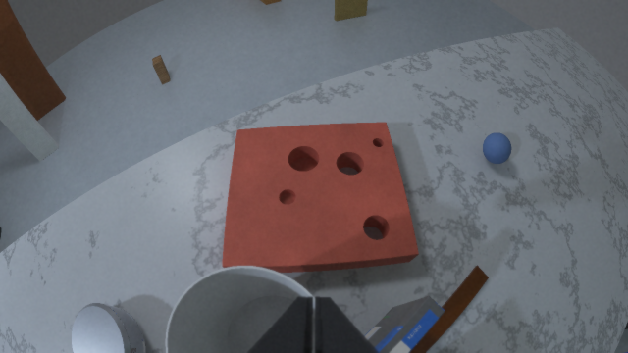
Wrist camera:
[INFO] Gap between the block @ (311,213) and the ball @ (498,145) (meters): 0.128 m
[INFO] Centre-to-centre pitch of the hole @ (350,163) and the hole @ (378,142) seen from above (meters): 0.042 m
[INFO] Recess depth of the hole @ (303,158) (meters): 0.021 m
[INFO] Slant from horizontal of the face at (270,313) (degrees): 0°
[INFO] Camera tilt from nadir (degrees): 32°
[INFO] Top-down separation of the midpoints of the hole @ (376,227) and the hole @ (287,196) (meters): 0.085 m
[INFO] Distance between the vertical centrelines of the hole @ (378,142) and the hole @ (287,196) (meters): 0.112 m
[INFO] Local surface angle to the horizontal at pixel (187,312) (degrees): 89°
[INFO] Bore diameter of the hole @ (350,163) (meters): 0.028 m
